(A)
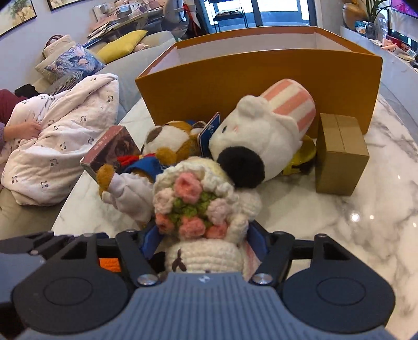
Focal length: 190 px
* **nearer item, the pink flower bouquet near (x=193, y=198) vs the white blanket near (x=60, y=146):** The pink flower bouquet
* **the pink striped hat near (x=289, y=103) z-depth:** 6 inches
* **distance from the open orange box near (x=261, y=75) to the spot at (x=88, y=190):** 11 inches
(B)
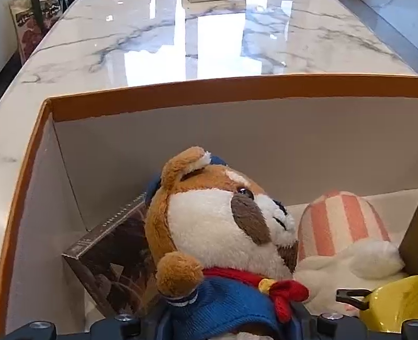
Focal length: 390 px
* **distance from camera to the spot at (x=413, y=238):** 6 inches
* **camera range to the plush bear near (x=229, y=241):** 5 inches
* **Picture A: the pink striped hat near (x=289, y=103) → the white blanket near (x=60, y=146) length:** 29 inches
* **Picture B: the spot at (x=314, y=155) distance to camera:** 10 inches
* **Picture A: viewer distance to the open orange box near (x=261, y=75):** 7 inches
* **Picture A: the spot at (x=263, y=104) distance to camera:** 6 inches
